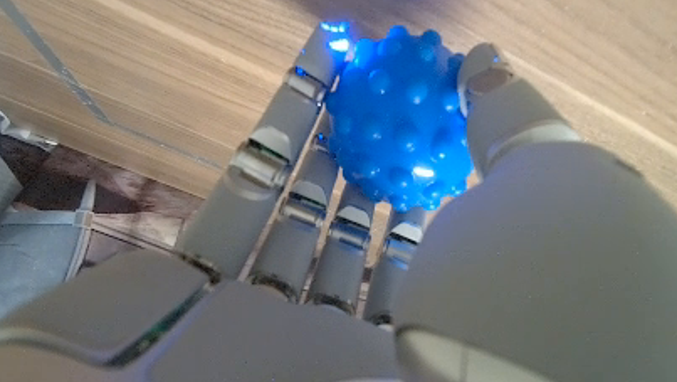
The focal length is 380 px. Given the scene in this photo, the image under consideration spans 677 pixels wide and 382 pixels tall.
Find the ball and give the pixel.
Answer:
[397,120]

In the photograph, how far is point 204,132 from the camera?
1.331 ft

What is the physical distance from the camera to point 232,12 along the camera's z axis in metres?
0.220

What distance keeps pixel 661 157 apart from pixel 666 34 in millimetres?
88

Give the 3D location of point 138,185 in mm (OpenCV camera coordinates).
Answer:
(-365, -6, 721)

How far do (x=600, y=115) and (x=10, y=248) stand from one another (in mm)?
780

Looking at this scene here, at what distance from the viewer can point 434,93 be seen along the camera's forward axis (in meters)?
0.119

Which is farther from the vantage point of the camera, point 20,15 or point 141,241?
point 141,241

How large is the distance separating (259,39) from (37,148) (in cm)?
66.3

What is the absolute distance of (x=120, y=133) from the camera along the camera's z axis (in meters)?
0.515

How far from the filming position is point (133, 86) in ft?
1.174

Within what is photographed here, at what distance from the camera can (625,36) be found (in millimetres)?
147

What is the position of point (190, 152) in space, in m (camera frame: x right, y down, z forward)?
(-0.181, -0.042, 0.481)

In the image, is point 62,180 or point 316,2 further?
point 62,180

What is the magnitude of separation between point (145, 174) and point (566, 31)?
0.691 m

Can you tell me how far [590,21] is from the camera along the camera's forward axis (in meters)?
0.147

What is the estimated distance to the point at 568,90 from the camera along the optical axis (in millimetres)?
181

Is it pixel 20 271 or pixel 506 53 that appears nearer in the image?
pixel 506 53
